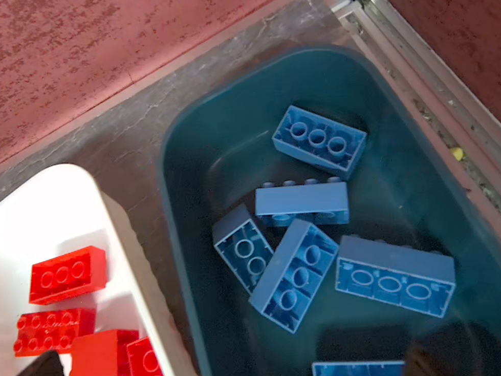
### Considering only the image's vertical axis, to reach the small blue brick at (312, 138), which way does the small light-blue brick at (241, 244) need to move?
up

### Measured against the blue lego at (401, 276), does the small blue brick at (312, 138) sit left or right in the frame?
left

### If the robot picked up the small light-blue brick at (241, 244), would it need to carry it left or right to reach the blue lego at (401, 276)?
right

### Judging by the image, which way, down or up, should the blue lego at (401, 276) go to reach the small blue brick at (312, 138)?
up

